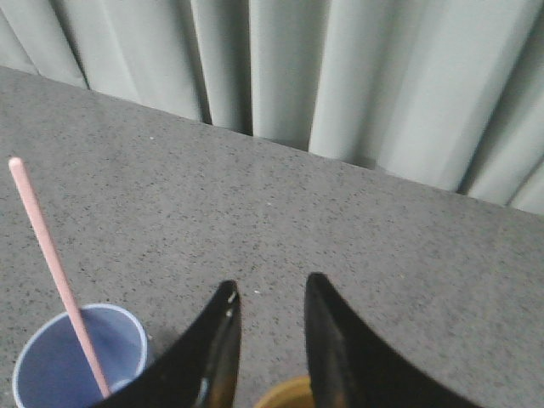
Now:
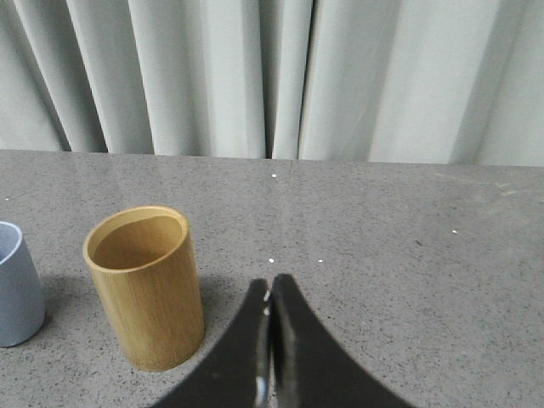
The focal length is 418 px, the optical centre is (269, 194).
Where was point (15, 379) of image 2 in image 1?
out of view
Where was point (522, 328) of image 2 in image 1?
out of view
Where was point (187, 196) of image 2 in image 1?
[349, 239]
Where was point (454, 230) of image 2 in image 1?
out of view
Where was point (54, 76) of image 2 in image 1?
[208, 35]
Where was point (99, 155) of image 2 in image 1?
[242, 138]
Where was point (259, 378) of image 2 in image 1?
on the gripper
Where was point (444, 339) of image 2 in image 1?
out of view
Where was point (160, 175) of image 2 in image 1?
[315, 191]
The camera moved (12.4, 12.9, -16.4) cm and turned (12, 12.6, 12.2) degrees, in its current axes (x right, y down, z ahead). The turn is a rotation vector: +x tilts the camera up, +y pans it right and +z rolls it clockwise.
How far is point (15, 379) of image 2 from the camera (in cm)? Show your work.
Match in image 1: out of view, so can't triangulate
Estimated depth ≈ 37.6 cm
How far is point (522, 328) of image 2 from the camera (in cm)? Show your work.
Match in image 1: out of view, so can't triangulate
Estimated depth ≈ 40.7 cm
